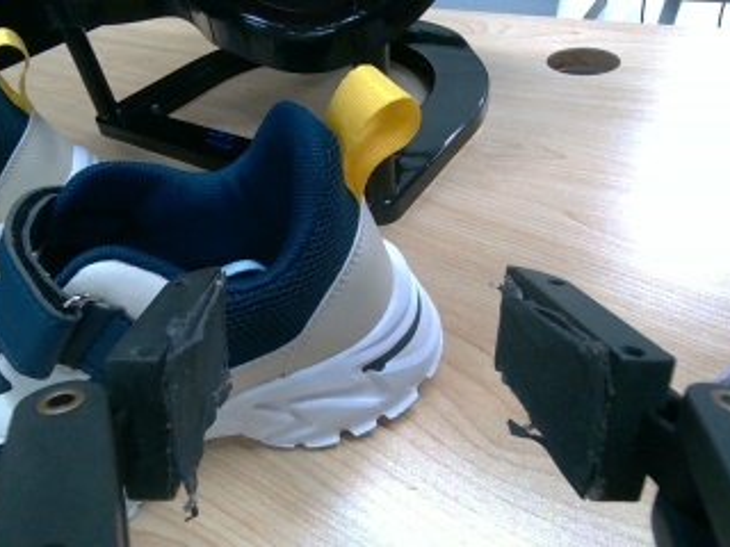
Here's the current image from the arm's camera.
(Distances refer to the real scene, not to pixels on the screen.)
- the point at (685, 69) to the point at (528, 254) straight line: 9 in
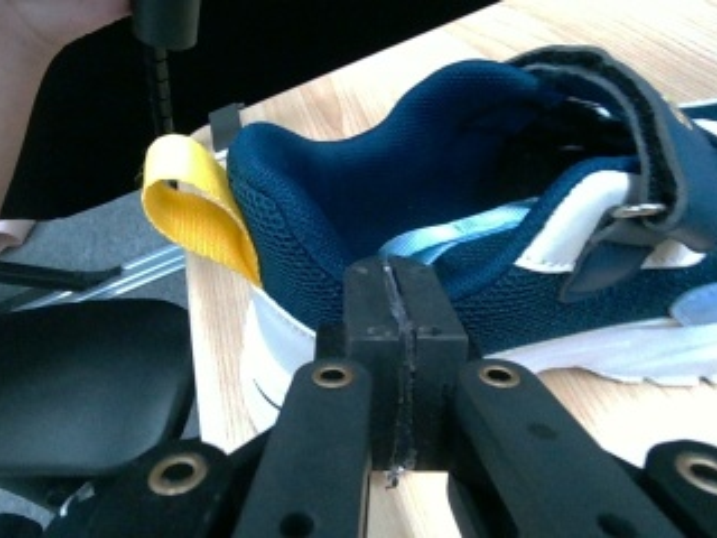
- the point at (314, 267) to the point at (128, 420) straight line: 6 in
